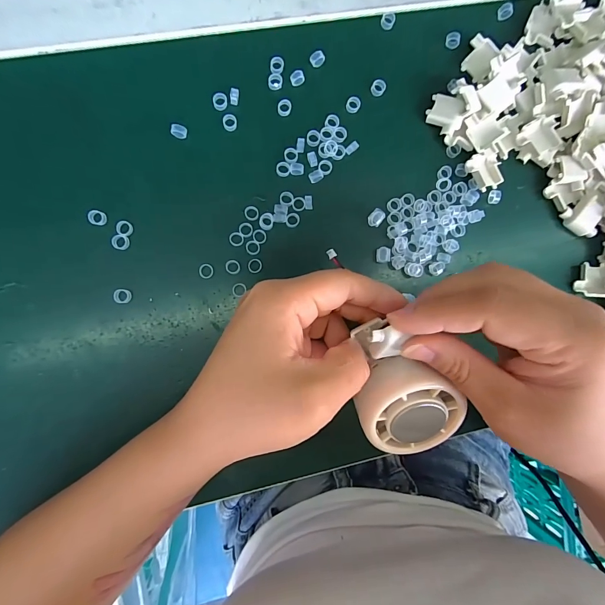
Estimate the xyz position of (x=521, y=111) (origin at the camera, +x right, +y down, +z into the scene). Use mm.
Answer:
(156, -136, 245)

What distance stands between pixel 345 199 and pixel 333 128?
0.155 feet

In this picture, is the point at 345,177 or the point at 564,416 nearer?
the point at 564,416

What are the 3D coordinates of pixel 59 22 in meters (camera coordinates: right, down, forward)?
(-0.150, -0.173, 0.215)

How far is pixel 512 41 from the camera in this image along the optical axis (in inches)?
9.51

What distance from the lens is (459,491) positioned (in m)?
0.305

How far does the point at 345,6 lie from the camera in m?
0.234

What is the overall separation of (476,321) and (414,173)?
0.139 meters

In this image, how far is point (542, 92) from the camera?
0.769 ft

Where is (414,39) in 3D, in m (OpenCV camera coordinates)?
(0.077, -0.182, 0.238)

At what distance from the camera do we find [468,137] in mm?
236

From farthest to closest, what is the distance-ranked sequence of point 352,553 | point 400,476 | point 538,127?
point 400,476 → point 538,127 → point 352,553

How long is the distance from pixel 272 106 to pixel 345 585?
28.5 cm

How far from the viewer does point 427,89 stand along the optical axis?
23.8 cm

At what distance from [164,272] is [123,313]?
0.036 m

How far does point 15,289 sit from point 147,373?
94 millimetres

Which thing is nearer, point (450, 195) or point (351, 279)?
point (351, 279)

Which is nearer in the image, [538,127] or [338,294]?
[338,294]

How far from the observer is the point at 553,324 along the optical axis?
5.17 inches

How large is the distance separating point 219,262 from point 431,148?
0.166m

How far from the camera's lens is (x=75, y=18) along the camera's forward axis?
0.216 m

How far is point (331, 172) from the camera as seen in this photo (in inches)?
9.21

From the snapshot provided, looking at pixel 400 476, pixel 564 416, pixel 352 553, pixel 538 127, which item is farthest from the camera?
pixel 400 476
